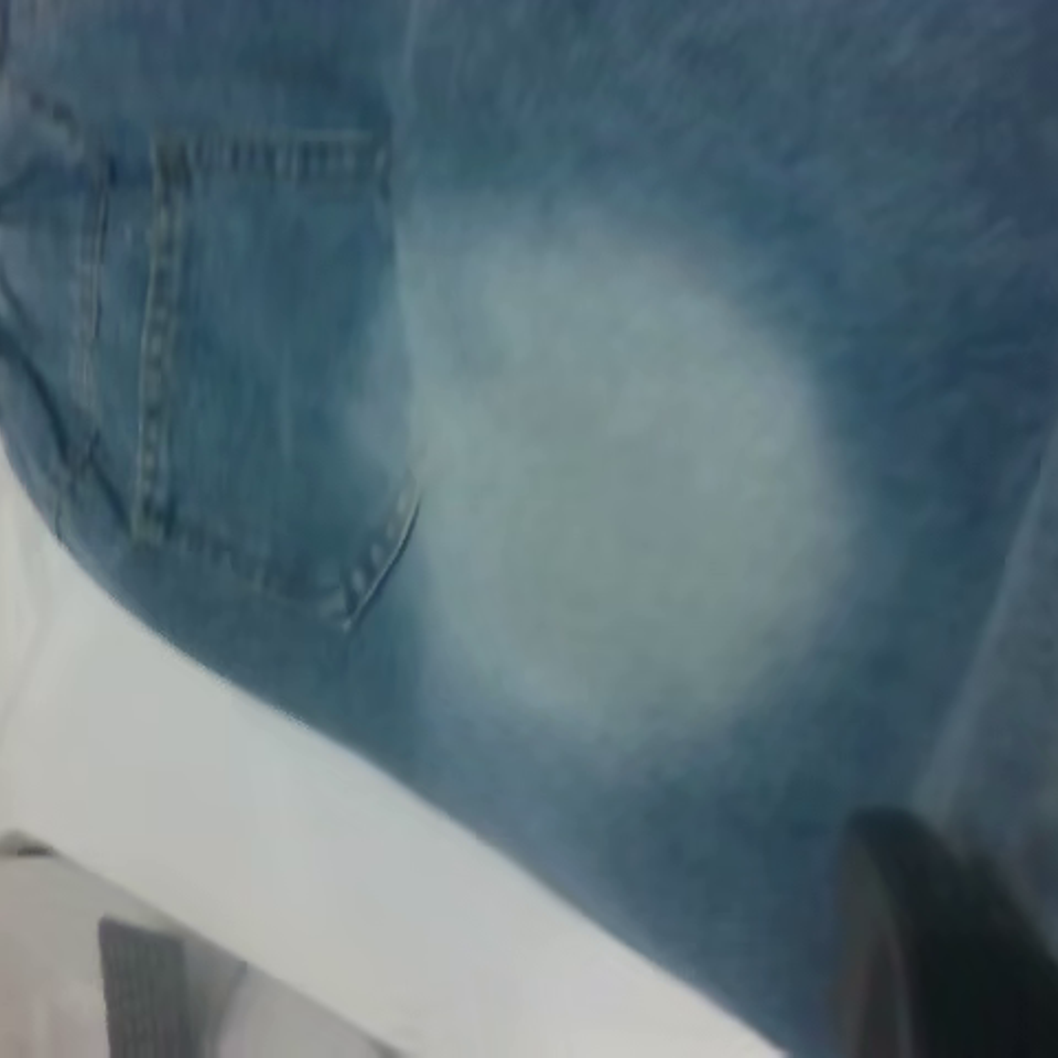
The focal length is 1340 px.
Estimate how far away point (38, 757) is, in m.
0.47
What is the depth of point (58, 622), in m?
0.45
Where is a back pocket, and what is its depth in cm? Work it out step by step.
Pixel: (272, 474)
Opposite edges: (273, 135), (273, 596)
Span in the image = 596 - 135 = 461 px
Real span: about 11.5 cm
Depth = focal length * real span / span in the image = 1340 * 11.5 / 461 = 33.4 cm
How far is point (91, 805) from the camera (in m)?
0.44
